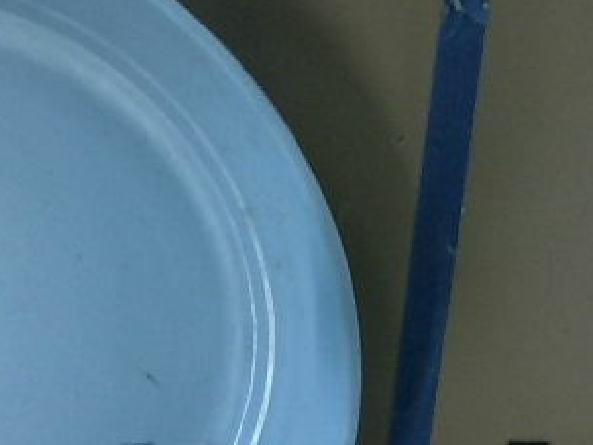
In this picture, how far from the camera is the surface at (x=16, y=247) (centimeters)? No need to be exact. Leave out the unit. 20
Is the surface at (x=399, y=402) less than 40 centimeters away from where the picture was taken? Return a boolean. true
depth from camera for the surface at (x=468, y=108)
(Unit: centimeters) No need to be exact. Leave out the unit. 20
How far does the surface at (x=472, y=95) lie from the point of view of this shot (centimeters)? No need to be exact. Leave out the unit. 20
